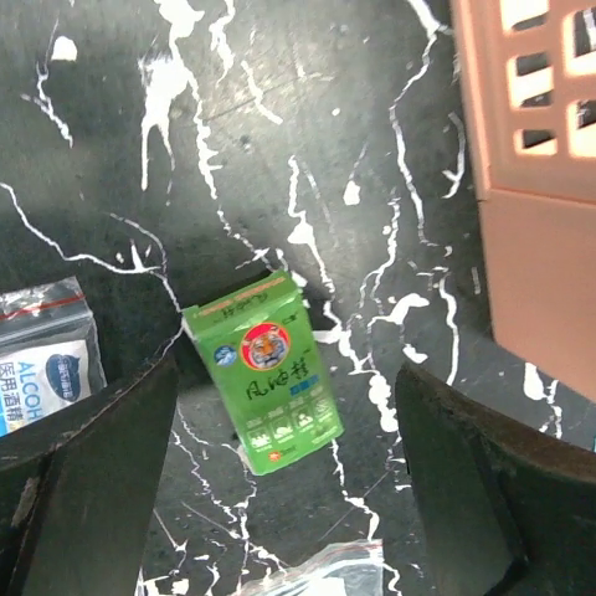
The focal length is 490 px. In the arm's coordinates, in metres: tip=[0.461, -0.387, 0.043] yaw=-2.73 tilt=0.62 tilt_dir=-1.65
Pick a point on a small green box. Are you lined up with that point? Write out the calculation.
Small green box: pixel (252, 334)
Going straight down, the gripper lands at: (283, 363)
Offset right in the picture ≈ -0.010 m
Offset up in the picture ≈ 0.011 m
Picture right, in the arm's axes = (cos(yaw), sin(yaw)) = (cos(-2.73), sin(-2.73)) = (-0.916, -0.400)
Picture up, in the arm's axes = (-sin(yaw), cos(yaw)) = (0.400, -0.916)
Move = offset right × picture right + offset up × picture up = -0.010 × (-0.916, -0.400) + 0.011 × (0.400, -0.916) = (0.014, -0.006) m
Goal = tip + move = (0.461, -0.387) + (0.014, -0.006) = (0.475, -0.393) m
Distance to move = √(0.014² + (-0.006)²) = 0.015 m
Lined up (within 0.02 m)? 0.015 < 0.02, so yes
